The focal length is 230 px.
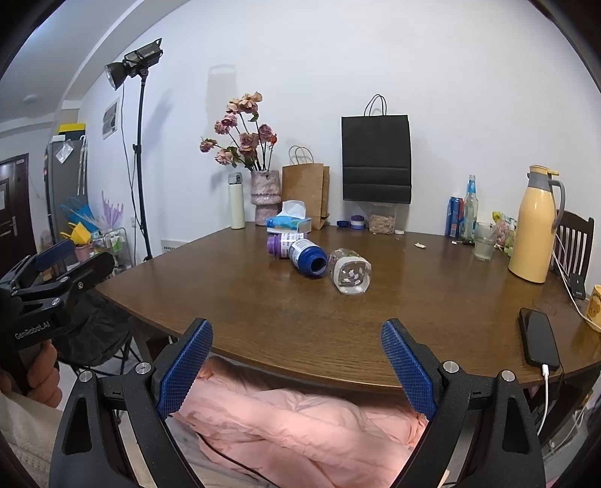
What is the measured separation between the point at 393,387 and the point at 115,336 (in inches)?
40.42

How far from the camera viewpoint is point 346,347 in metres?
0.272

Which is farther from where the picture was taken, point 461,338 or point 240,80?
point 240,80

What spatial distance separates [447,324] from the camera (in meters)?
0.290

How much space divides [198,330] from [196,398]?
0.262 meters

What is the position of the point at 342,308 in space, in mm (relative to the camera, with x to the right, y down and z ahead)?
(73, 86, 364)

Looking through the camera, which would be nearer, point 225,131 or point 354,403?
point 354,403

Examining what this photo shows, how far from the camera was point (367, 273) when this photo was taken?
410 mm

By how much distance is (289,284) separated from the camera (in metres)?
0.454

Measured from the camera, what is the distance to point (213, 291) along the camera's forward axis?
16.77 inches

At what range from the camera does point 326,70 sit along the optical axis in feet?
2.486

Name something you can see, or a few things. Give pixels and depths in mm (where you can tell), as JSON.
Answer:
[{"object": "blue bottle", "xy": [307, 257], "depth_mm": 462}, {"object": "pink quilt", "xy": [301, 424], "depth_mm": 209}, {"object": "purple bottle", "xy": [282, 243], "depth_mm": 565}, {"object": "phone", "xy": [538, 338]}, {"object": "glass", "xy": [484, 241]}]

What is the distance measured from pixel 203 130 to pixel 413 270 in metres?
1.204

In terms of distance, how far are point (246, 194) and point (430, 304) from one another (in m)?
0.939

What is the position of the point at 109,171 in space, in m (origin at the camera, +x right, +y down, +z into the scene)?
(-1.729, -0.774, 1.504)

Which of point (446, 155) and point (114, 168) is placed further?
point (114, 168)

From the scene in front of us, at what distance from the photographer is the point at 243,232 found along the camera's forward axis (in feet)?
2.890

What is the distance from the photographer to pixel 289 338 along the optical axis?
0.298m
